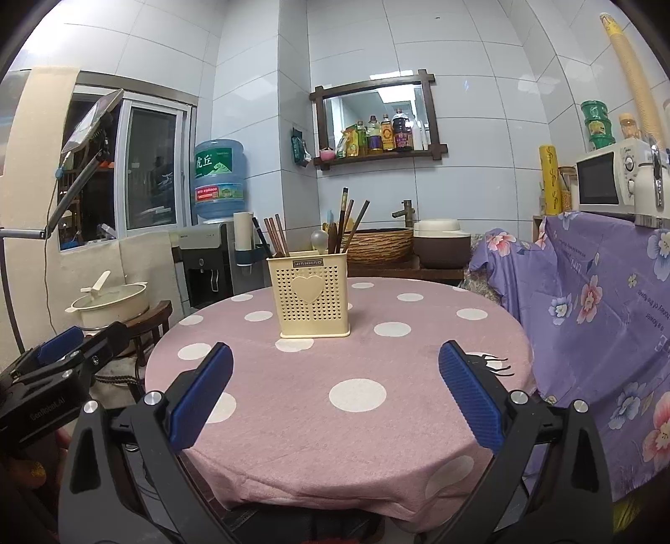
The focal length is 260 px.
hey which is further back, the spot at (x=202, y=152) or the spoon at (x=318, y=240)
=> spot at (x=202, y=152)
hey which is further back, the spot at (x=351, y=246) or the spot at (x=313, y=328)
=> spot at (x=351, y=246)
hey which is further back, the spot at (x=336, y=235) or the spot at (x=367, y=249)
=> spot at (x=367, y=249)
